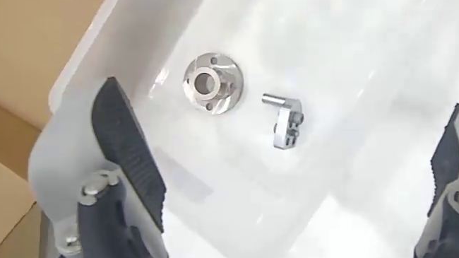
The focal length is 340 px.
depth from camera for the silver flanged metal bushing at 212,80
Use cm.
~30.2 cm
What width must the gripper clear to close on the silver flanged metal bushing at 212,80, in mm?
~52 mm
